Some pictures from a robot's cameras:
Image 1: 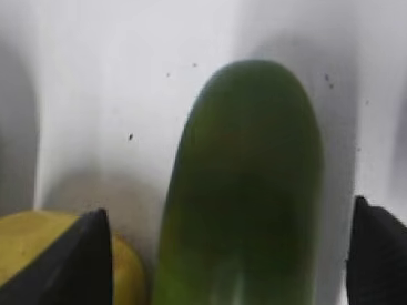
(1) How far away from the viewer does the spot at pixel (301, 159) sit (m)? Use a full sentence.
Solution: In camera coordinates, the spot at pixel (301, 159) has a depth of 0.130 metres.
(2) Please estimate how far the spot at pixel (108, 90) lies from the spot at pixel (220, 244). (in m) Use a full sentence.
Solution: The straight-line distance between the spot at pixel (108, 90) and the spot at pixel (220, 244) is 0.082 metres.
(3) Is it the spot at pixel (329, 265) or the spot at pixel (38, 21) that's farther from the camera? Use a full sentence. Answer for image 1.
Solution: When the spot at pixel (329, 265) and the spot at pixel (38, 21) are compared by camera distance, the farther is the spot at pixel (38, 21).
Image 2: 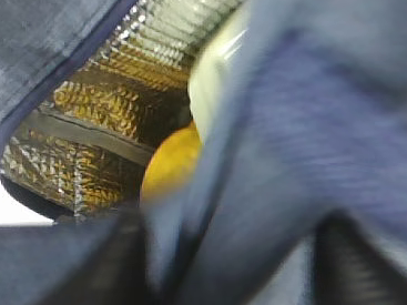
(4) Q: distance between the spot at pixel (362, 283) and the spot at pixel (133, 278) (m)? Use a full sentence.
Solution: As the crow flies, the spot at pixel (362, 283) to the spot at pixel (133, 278) is 0.038 metres.
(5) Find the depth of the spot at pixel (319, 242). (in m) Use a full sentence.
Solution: The spot at pixel (319, 242) appears at a camera distance of 0.105 metres.
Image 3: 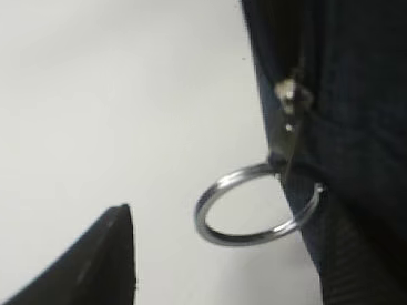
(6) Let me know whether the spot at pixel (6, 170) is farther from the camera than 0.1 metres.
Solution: Yep.
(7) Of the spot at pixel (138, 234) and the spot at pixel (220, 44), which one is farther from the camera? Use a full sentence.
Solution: Of the two, the spot at pixel (220, 44) and the spot at pixel (138, 234), the farther is the spot at pixel (220, 44).
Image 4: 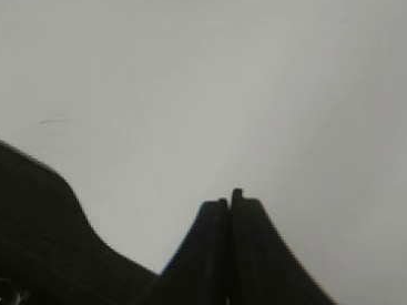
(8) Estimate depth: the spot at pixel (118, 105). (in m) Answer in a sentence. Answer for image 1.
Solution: The distance between the camera and the spot at pixel (118, 105) comes out to 0.189 metres.
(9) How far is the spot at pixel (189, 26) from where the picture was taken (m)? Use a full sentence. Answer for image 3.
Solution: The spot at pixel (189, 26) is at a depth of 0.244 metres.
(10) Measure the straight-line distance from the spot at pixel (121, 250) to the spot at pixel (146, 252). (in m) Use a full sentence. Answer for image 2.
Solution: The straight-line distance between the spot at pixel (121, 250) and the spot at pixel (146, 252) is 0.010 metres.
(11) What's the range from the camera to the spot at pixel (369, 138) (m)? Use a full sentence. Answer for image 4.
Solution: The spot at pixel (369, 138) appears at a camera distance of 0.353 metres.
